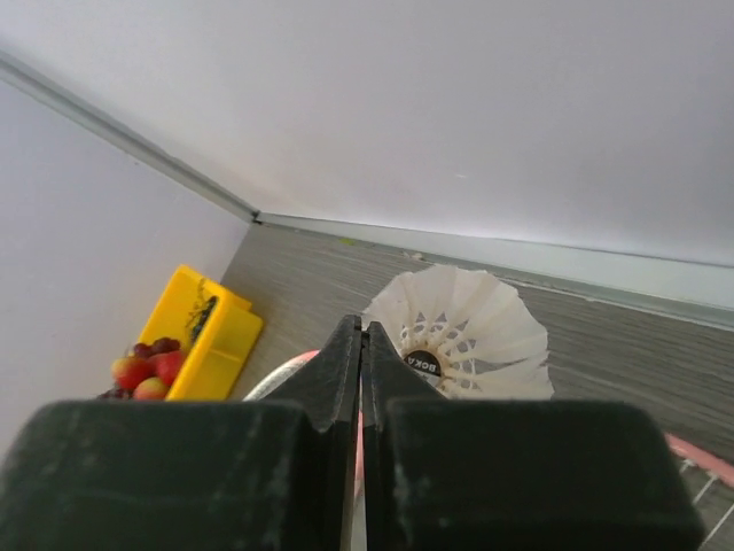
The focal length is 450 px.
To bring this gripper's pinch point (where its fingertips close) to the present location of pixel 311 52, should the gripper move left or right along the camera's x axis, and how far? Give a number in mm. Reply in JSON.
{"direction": "left", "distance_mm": 24}

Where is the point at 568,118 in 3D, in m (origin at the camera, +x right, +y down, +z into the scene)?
(0.073, -0.057, 0.163)

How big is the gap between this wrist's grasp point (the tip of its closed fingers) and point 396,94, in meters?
0.116

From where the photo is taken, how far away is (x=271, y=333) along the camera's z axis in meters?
0.489

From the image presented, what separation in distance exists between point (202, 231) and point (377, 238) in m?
0.416

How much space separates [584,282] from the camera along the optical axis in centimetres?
24.5

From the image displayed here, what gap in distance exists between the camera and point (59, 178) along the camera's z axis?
2.025 feet

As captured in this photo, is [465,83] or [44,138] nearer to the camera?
[465,83]

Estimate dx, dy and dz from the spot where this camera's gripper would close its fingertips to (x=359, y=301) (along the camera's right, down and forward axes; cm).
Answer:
(-0.5, 0.5, 24.4)

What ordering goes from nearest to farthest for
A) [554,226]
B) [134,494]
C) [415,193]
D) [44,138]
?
[134,494]
[554,226]
[415,193]
[44,138]

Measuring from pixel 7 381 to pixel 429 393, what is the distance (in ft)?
2.499

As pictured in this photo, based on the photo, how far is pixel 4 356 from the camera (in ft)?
2.034

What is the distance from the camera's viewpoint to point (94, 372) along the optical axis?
0.682 metres

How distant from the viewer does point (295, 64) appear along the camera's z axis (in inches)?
8.82

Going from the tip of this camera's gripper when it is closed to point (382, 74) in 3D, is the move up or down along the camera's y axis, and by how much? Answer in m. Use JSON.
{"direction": "up", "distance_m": 0.105}

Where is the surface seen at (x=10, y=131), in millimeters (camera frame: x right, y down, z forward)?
(-468, -188, 581)

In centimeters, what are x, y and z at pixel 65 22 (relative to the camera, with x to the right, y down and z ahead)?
(-23.1, -19.2, 33.9)

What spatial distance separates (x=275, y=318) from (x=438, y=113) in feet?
1.130

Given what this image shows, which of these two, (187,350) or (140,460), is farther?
(187,350)

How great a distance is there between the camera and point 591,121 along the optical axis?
0.158 metres

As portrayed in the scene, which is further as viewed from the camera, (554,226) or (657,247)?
(554,226)

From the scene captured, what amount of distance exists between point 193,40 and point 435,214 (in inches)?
7.46

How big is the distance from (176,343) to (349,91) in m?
0.496

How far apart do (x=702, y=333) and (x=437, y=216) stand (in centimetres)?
18.1

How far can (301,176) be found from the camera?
0.411 meters

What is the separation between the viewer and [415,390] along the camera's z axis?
8.8cm

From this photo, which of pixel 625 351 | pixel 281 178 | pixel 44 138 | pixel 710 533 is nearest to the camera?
pixel 710 533
